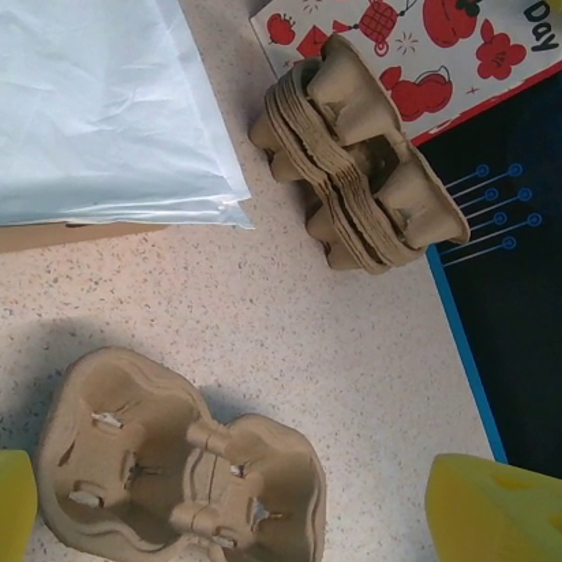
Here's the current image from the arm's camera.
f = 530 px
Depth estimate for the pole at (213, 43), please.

This photo doesn't show any pole.

Which direction, left or right, aligns the end effector with the single pulp tray at (182, 469)?

Left

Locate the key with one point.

I can't answer that: there isn't a key in the photo.

